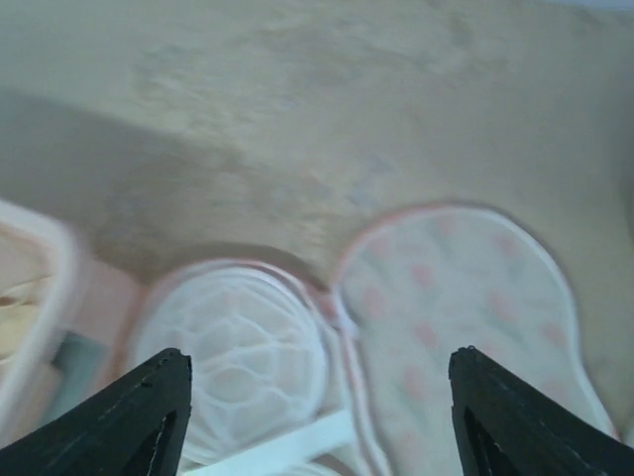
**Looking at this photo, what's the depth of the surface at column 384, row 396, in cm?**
Depth: 31.4cm.

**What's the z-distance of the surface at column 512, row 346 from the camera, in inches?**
About 12.4in from the camera.

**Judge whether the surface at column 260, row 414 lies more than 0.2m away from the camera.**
yes

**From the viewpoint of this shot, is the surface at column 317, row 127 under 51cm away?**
yes

